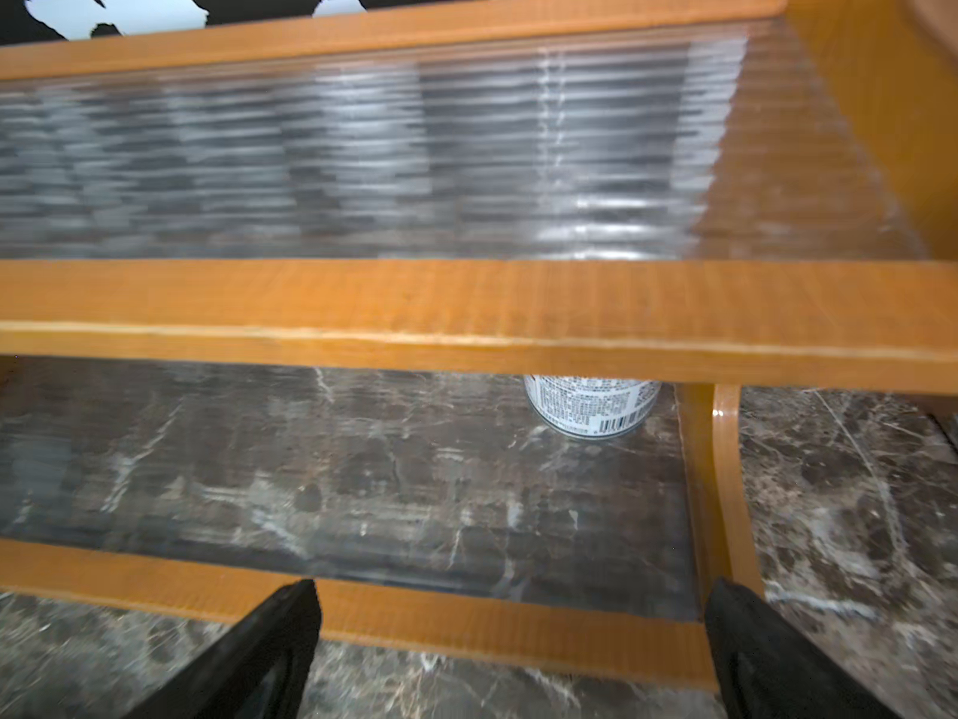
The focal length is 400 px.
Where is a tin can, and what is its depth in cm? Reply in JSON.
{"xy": [590, 408], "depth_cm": 18.2}
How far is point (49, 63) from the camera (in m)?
0.166
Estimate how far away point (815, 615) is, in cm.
17.3
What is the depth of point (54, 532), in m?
0.227
